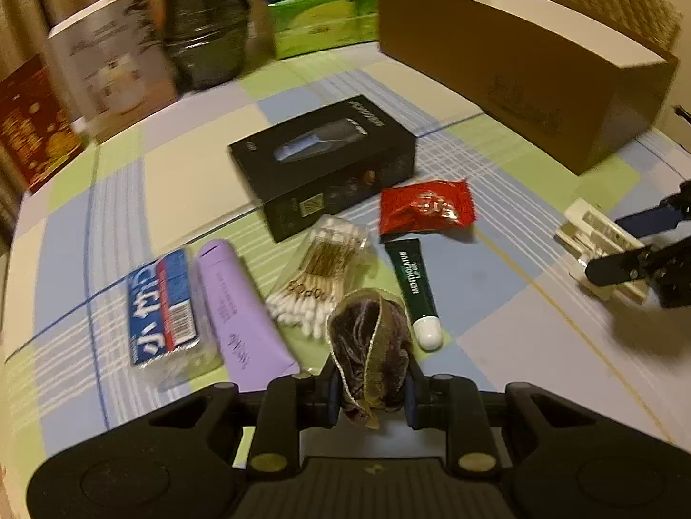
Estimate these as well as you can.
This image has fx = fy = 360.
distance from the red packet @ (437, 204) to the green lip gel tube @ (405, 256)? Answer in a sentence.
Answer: The direct distance between the red packet @ (437, 204) and the green lip gel tube @ (405, 256) works out to 1.6 inches.
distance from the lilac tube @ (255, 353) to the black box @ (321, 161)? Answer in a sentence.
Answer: The direct distance between the lilac tube @ (255, 353) and the black box @ (321, 161) works out to 5.3 inches.
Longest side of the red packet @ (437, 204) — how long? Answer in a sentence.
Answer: Judging from the image, the red packet @ (437, 204) is about 2.5 inches long.
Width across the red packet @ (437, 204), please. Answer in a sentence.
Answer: Width-wise, the red packet @ (437, 204) comes in at 1.3 inches.
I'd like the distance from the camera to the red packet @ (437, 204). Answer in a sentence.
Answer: The red packet @ (437, 204) is at a depth of 9.1 inches.
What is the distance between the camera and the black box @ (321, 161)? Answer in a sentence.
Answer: In this image, the depth of the black box @ (321, 161) is roughly 9.3 inches.
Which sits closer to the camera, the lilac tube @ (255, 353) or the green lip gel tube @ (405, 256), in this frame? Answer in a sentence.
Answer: Of the lilac tube @ (255, 353) and the green lip gel tube @ (405, 256), nearest the camera position is the lilac tube.
